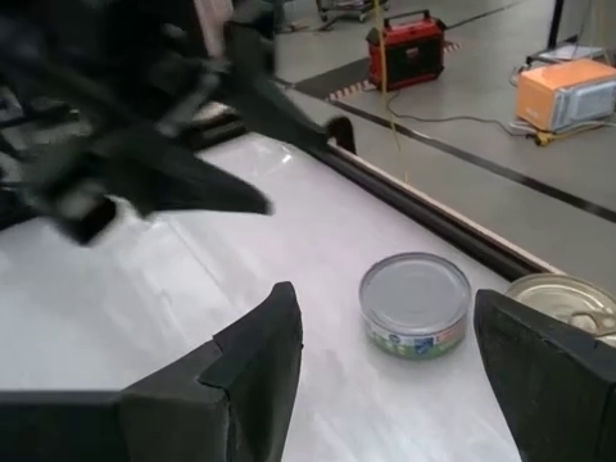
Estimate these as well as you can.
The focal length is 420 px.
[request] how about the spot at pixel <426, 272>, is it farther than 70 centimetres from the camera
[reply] No.
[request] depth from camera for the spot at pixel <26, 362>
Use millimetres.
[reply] 391 millimetres.
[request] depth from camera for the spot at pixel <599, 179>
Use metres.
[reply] 1.760 metres.
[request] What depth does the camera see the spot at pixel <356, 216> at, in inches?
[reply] 18.6 inches.
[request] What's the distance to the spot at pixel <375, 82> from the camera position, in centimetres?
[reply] 300.1 centimetres.
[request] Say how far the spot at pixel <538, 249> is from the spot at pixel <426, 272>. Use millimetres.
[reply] 1404 millimetres.
